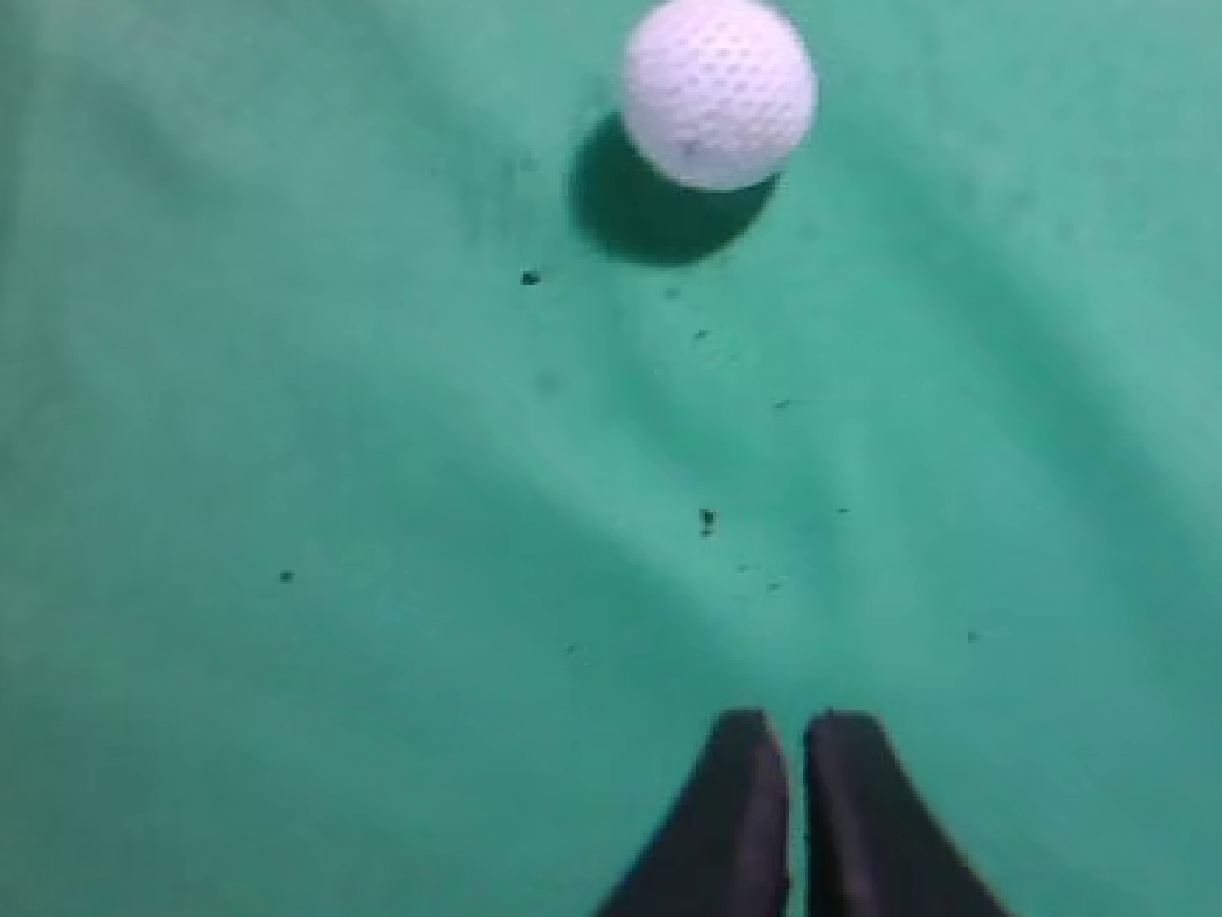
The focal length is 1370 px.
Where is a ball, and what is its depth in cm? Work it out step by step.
Position in the image: (717, 71)
Edges: (624, 92), (815, 92)
Span in the image = 815 - 624 = 191 px
Real span ≈ 3.8 cm
Distance = focal length · real span / span in the image = 1370 · 3.8 / 191 = 27.3 cm
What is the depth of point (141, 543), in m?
0.28
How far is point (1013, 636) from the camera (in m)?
0.27
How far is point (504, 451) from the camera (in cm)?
28.3
